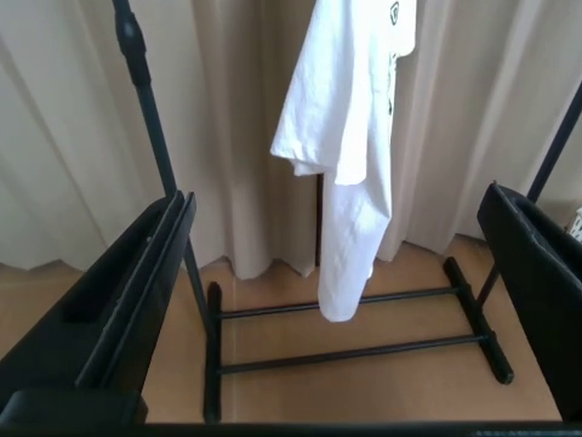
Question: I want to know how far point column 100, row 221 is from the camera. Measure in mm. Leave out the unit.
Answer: 1083

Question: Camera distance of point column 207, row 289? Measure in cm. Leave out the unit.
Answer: 124.6

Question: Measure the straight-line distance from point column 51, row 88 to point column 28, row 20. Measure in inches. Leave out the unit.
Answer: 5.2

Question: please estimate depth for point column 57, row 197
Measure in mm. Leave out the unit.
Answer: 1060

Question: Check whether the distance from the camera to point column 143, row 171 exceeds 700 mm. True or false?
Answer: True.

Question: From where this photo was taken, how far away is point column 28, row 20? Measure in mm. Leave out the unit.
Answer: 747

